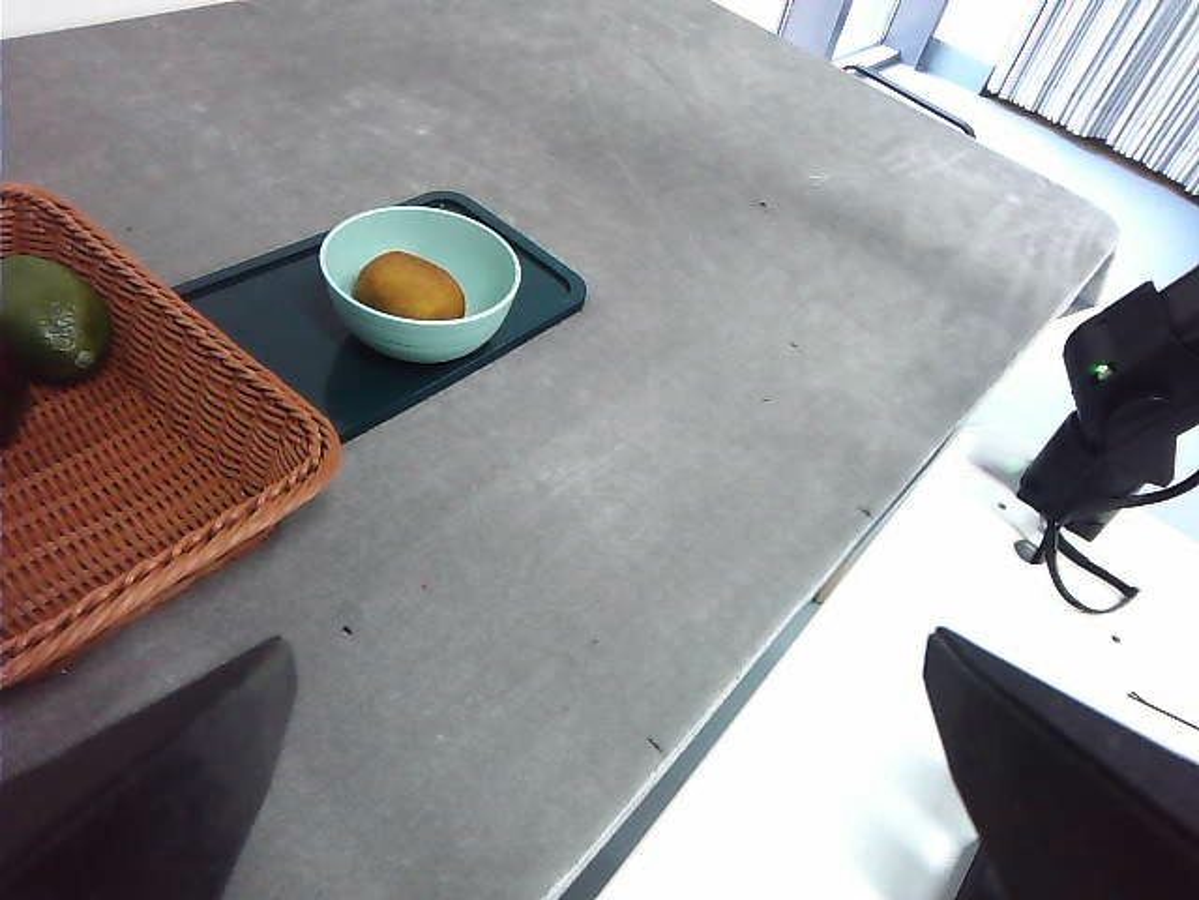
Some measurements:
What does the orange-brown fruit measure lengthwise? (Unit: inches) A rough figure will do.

About 3 inches.

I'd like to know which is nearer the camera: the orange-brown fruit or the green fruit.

The green fruit.

